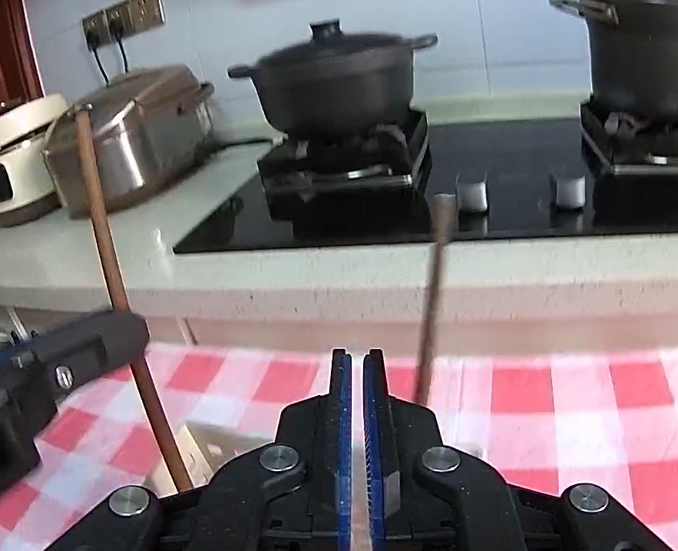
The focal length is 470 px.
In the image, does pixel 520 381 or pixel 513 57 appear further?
pixel 513 57

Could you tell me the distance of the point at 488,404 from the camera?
0.39m

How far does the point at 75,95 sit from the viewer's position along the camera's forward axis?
109.6 centimetres

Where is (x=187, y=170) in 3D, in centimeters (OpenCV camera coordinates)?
(-29.7, -20.1, 87.9)

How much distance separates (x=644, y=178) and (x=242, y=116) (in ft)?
2.73

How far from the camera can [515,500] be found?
7.3cm

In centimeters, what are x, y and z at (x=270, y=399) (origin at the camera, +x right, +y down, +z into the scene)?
(-6.7, 12.2, 45.1)

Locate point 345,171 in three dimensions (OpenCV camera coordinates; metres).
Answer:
(0.009, -0.138, 0.622)

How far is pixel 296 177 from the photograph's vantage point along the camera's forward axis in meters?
0.64

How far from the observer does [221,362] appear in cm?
51.6

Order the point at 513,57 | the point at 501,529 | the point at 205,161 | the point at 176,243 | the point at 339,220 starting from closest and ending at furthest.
the point at 501,529 < the point at 339,220 < the point at 176,243 < the point at 513,57 < the point at 205,161

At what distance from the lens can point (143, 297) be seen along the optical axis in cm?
50.5

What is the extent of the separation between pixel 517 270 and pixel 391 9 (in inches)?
26.16

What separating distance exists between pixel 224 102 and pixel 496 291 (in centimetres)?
84.1

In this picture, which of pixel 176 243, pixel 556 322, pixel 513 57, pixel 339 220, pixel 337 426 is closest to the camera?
pixel 337 426

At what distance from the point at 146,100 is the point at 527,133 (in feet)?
2.10

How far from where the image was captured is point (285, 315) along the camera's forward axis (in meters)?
0.46

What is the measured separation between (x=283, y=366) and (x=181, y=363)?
13.2cm

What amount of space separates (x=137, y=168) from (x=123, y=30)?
1.629 ft

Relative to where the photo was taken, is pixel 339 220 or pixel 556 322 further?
pixel 339 220

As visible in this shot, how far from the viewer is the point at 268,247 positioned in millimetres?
517

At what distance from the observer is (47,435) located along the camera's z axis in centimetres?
44.3
